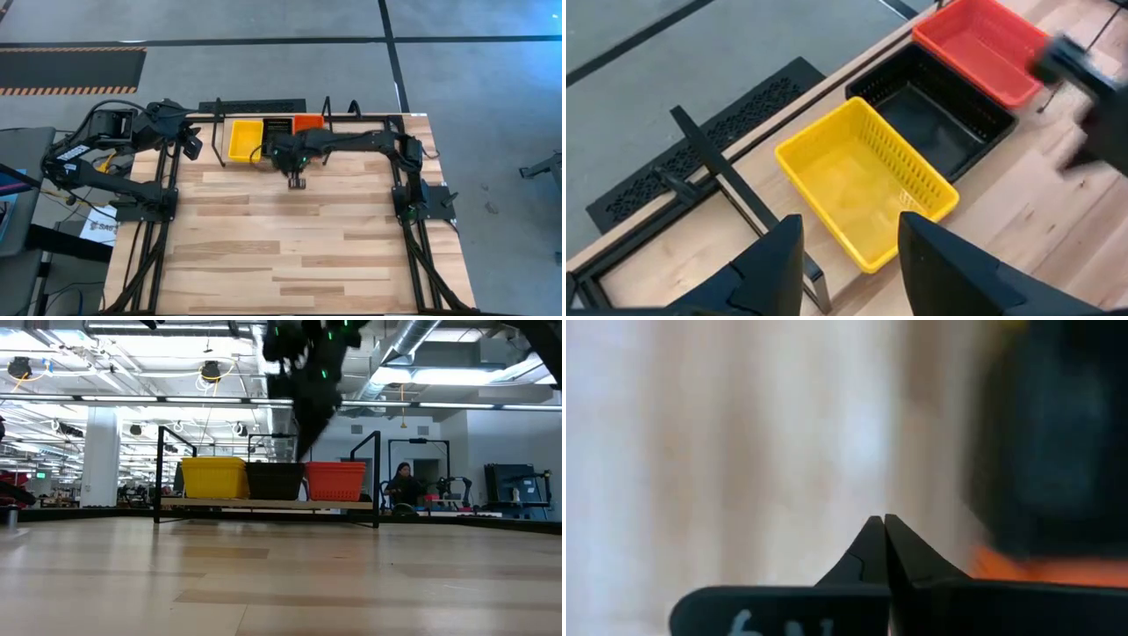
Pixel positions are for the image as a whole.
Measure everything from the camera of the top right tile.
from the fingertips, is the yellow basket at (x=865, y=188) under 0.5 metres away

Yes

